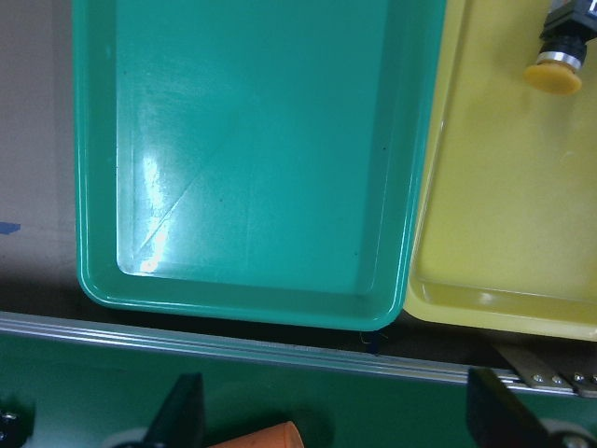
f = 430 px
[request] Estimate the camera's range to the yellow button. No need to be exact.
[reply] 0.29 m
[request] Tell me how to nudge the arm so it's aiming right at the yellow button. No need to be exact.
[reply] 0.16 m to the right, 0.14 m up
